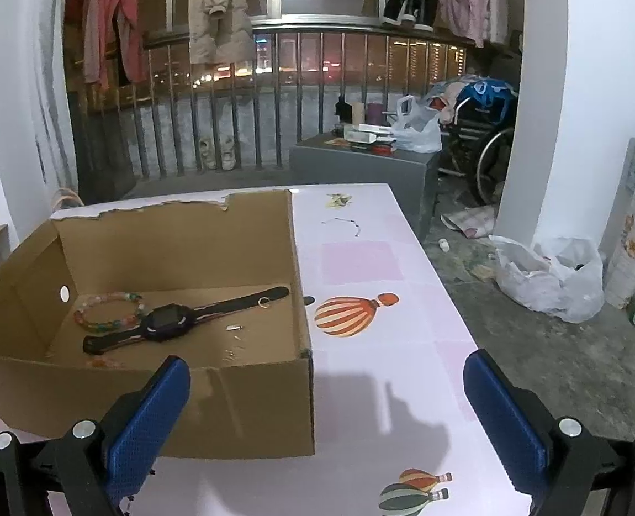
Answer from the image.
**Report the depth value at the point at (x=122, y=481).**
55 mm

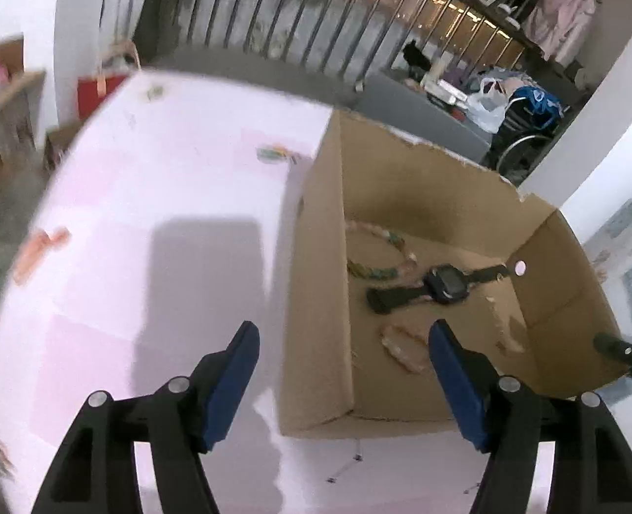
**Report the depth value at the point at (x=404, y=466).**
174 mm

